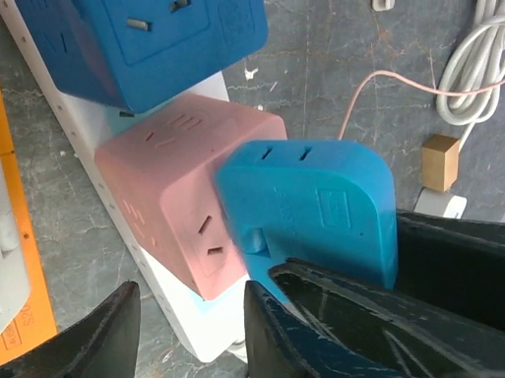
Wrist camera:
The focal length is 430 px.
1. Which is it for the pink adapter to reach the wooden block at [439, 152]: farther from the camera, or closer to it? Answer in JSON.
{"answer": "farther"}
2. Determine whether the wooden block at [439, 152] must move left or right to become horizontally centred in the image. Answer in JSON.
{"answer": "left"}
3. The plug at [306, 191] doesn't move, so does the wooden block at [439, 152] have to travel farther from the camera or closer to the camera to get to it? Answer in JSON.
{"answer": "closer"}
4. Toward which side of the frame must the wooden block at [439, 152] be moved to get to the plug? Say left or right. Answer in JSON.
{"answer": "left"}
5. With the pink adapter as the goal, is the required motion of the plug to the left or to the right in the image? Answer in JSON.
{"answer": "left"}
